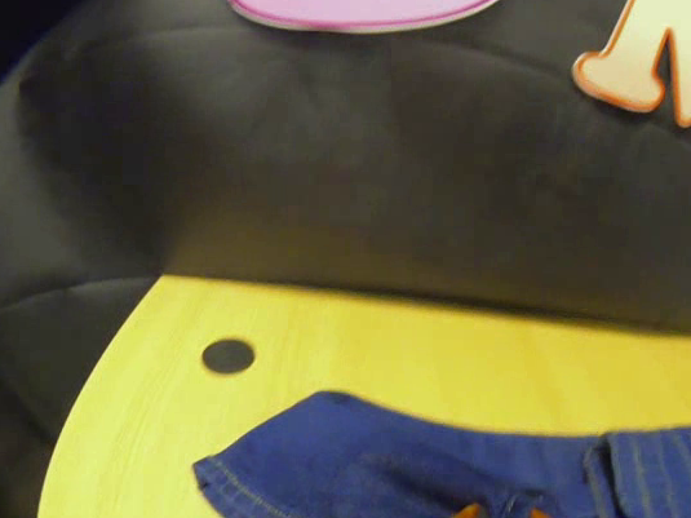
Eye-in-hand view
distance camera the point at (421, 89)
No need to be exact. Answer: 34 centimeters
Distance of the point at (243, 181) from the lens? No need to be exact. Answer: 41 centimeters
Measure the straight-line distance from the point at (421, 89) to the point at (563, 171). No need to be exact. Answer: 17 centimeters
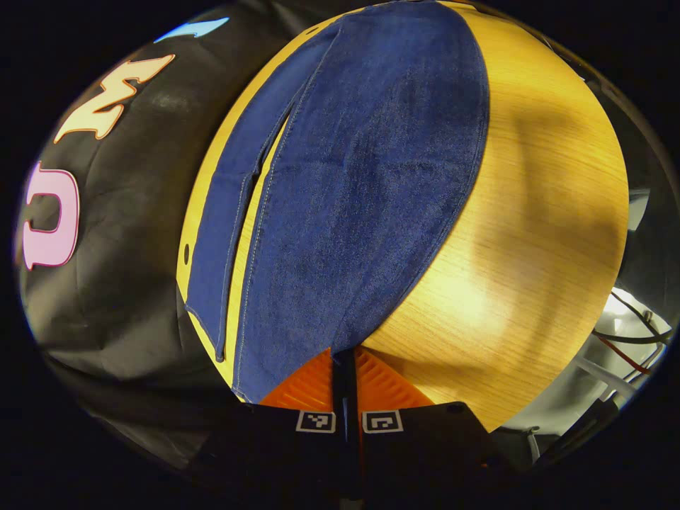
distance camera the wooden table at (535, 213)
No need to be exact. Answer: 7 centimeters
Distance of the point at (239, 190) from the lens? No need to be exact. Answer: 27 centimeters
Measure the straight-line distance from the wooden table at (535, 213) to the point at (399, 275). No need to be exact. Answer: 8 centimeters
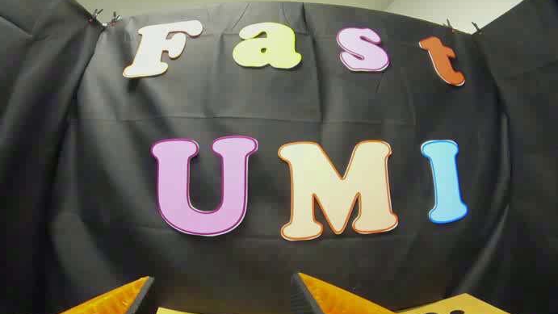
distance camera the point at (64, 235)
No need to be exact. Answer: 59 centimeters
Distance of the point at (146, 165) from the lens? No need to be exact. Answer: 67 centimeters
Measure the straight-line distance from the point at (106, 51) to the point at (64, 235). No need to be exact. Answer: 81 centimeters
